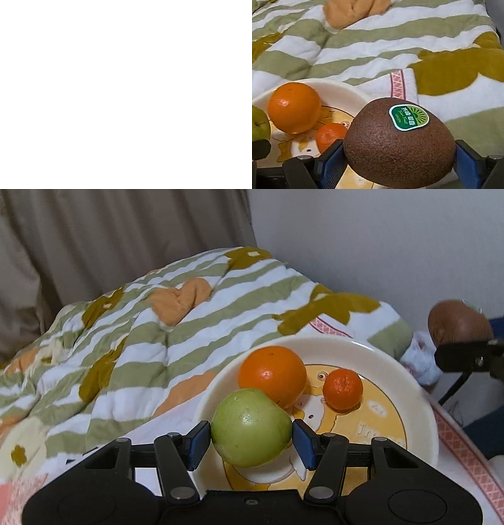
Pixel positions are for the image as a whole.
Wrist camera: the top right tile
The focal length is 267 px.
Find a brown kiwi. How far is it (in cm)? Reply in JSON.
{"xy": [391, 151], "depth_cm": 11.7}
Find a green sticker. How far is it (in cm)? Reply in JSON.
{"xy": [408, 117], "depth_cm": 12.6}
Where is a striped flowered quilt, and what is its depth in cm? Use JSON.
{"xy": [341, 48], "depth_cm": 72.2}
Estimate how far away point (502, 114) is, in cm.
39.5
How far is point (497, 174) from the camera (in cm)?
8.1
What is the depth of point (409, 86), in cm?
32.6
